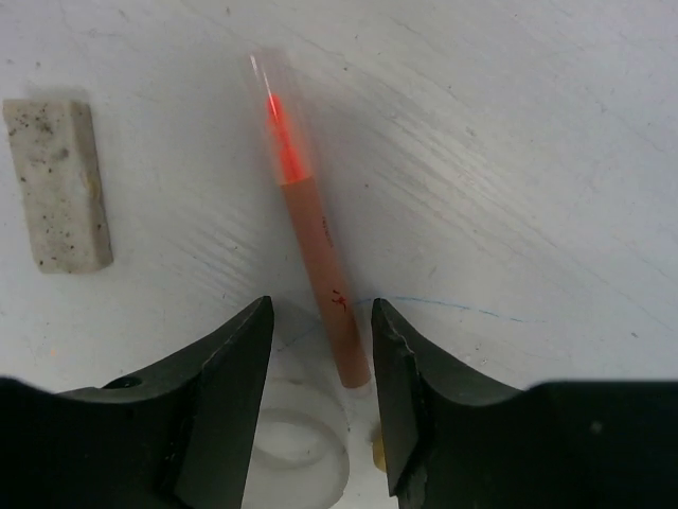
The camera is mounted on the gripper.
How far does the camera sit from point (234, 189) in cm? Number only. -> 13.9
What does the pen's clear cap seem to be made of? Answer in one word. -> Plastic
What's the camera depth reading for the pink pen at (313, 256) in cm? Number only. -> 14.0
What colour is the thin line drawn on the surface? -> Blue
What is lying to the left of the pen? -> A pale, speckled rectangular block is lying to the left of the pen.
